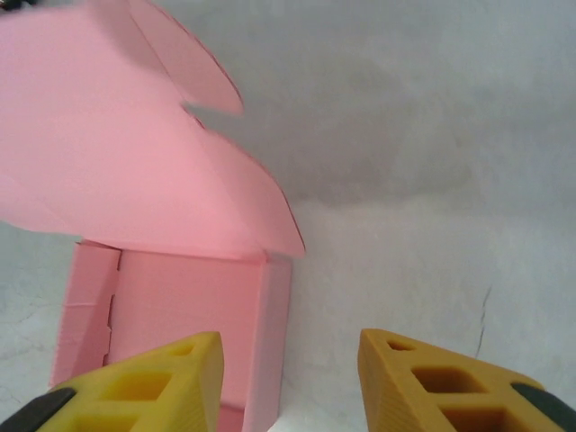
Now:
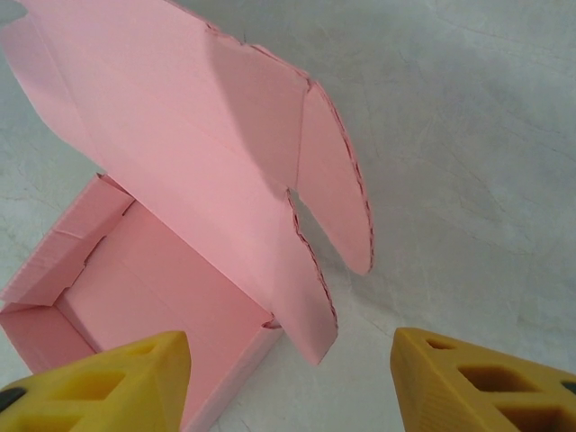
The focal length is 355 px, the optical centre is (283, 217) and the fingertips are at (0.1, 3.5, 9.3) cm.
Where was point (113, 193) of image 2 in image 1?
[99, 252]
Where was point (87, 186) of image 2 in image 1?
[73, 256]
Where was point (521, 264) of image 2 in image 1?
[433, 103]
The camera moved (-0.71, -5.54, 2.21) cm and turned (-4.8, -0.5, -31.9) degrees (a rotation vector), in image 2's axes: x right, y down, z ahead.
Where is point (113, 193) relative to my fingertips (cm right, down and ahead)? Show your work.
Same point in image 1: (99, 252)
Lens distortion: small
Without the rotation = (99, 252) rotated by (4.8, 0.5, 31.9) degrees = (119, 122)
Shift in y = 122 − 193 = -71 px
Pixels from centre = 122 − 217 = -95 px
Depth = (focal length × move down − pixels from centre × move ahead) / shift = (355 × (-5.54) − (-95) × 2.21) / (-71) = (-1966.7 − (-209.95)) / (-71) = -1756.75 / (-71) = 24.7 cm
Right of the camera = (x − centre x) × depth / focal length = (113 − 283) × 24.7 / 355 = -11.8 cm
Down from the camera = (y − centre y) × depth / focal length = (193 − 217) × 24.7 / 355 = -1.7 cm
From the fingertips = (right, down, depth) − fingertips = (-11.8, -1.7, 24.7) − (0.1, 3.5, 9.3) = (-11.9, -5.2, 15.4) cm
Is that point where the fingertips would close? no
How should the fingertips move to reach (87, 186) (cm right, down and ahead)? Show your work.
Same point in image 1: (73, 256)
Lens distortion: small
Without the rotation = (73, 256) rotated by (4.8, 0.5, 31.9) degrees = (95, 111)
Shift in y = 111 − 186 = -75 px
Pixels from centre = 111 − 217 = -106 px
Depth = (focal length × move down − pixels from centre × move ahead) / shift = (355 × (-5.54) − (-106) × 2.21) / (-75) = (-1966.7 − (-234.26)) / (-75) = -1732.44 / (-75) = 23.1 cm
Right of the camera = (x − centre x) × depth / focal length = (87 − 283) × 23.1 / 355 = -12.8 cm
Down from the camera = (y − centre y) × depth / focal length = (186 − 217) × 23.1 / 355 = -2.0 cm
From the fingertips = (right, down, depth) − fingertips = (-12.8, -2.0, 23.1) − (0.1, 3.5, 9.3) = (-12.9, -5.5, 13.8) cm
Is that point where the fingertips would close? no
